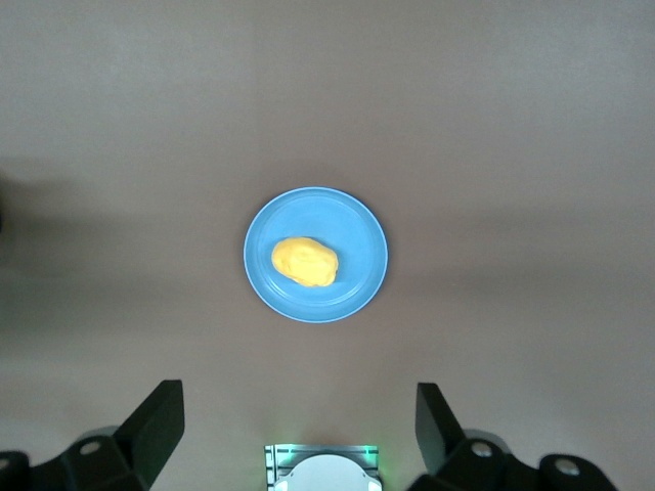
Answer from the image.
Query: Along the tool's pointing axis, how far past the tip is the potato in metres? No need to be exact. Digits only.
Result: 0.36
